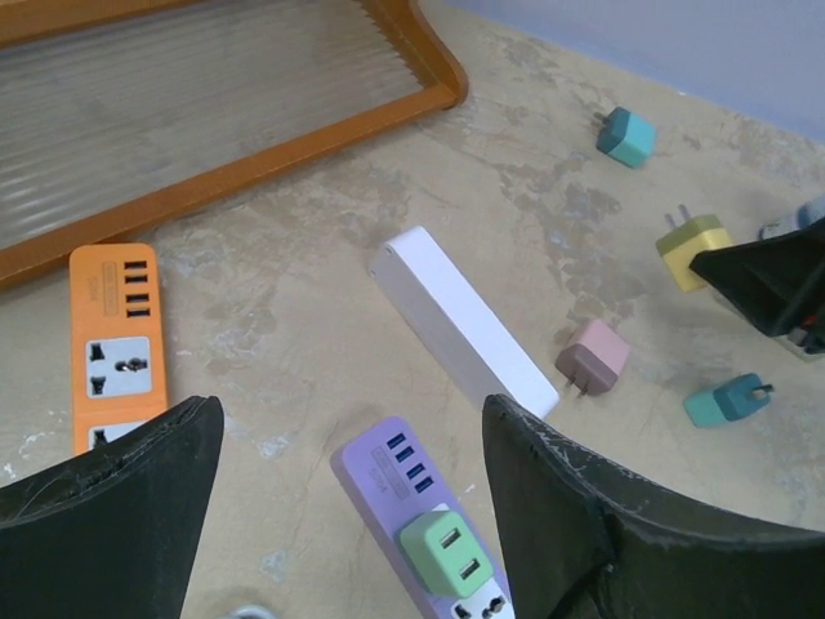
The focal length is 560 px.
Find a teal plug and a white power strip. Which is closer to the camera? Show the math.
Teal plug: at (627, 136), depth ≈ 51.7 cm
White power strip: at (456, 325), depth ≈ 36.4 cm
Depths: 36.4 < 51.7
Closer to the camera: white power strip
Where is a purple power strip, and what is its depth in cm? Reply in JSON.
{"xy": [384, 467], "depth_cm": 33.6}
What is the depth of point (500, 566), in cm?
36.4
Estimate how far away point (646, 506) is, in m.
0.07
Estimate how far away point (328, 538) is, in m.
0.34
